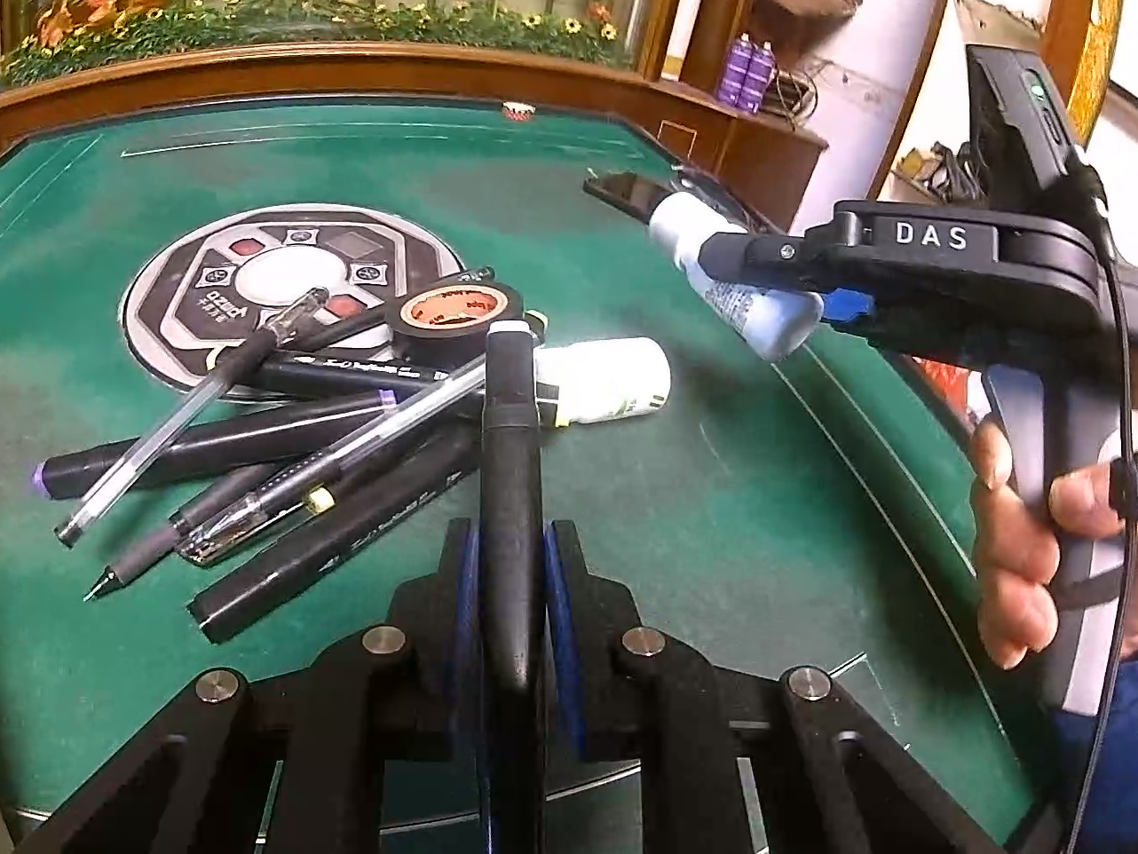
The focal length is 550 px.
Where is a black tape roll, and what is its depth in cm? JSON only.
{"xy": [437, 327], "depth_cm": 22.7}
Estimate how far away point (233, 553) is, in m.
0.163
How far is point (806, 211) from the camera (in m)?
1.524
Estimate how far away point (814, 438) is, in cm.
26.0
